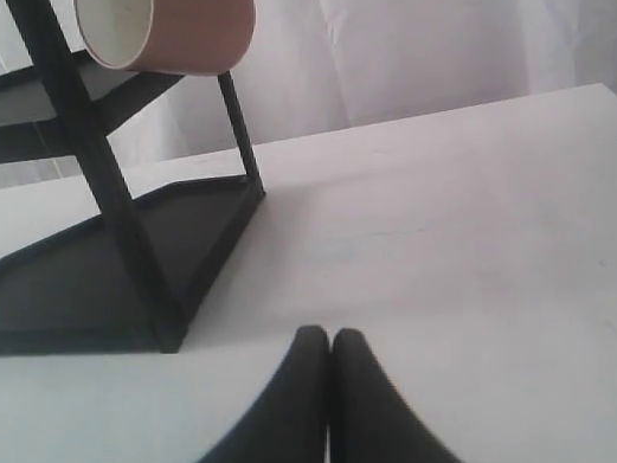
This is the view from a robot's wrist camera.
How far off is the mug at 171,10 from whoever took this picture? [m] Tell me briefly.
I'd say 0.352m.

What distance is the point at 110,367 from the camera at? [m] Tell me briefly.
Roughly 0.442m.

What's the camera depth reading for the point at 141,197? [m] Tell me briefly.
About 0.679m from the camera.

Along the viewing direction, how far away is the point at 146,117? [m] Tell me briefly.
It's roughly 0.886m from the lens.

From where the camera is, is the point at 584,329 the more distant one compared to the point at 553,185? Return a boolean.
False

